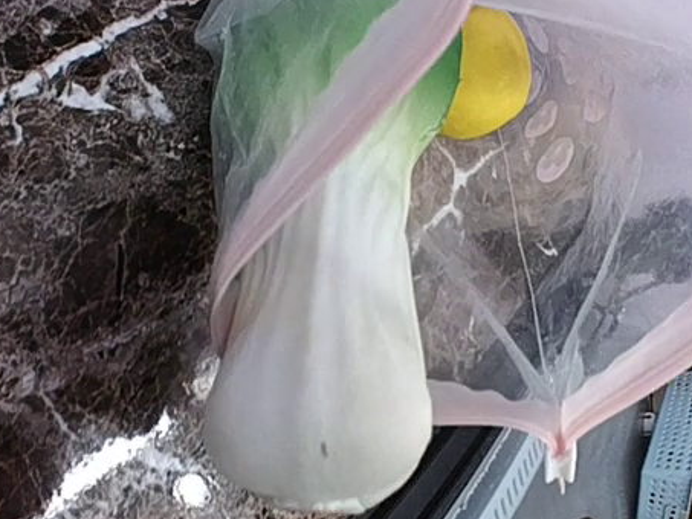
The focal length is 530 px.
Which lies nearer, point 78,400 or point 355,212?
point 355,212

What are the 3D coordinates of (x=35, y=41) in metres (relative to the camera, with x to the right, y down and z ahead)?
(-0.102, -0.072, 0.142)

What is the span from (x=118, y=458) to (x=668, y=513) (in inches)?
30.61

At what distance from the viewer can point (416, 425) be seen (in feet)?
0.34

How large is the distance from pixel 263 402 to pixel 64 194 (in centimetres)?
10.1

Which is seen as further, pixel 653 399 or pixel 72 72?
pixel 653 399

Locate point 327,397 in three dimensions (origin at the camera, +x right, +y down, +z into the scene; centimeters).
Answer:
(-0.4, 2.6, 9.7)

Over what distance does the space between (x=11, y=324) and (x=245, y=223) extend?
89 millimetres

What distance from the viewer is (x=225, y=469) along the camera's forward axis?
98mm

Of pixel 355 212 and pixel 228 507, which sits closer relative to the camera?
pixel 355 212

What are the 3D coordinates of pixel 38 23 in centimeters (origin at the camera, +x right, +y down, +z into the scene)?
(-10.2, -7.9, 14.2)

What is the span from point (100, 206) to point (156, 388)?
0.06 m

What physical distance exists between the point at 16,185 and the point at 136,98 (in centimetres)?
5.5

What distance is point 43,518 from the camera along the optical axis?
0.412 feet

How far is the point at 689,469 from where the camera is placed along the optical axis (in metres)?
0.59

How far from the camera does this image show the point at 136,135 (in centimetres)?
16.9

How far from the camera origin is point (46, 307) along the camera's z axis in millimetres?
139

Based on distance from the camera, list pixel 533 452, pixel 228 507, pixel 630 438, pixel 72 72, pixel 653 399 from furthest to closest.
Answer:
pixel 653 399 > pixel 630 438 > pixel 533 452 > pixel 228 507 > pixel 72 72

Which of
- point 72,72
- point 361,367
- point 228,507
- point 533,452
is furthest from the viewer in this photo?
point 533,452

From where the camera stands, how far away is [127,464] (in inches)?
5.94

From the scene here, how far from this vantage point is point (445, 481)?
28.3 cm

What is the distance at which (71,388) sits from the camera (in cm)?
14.1
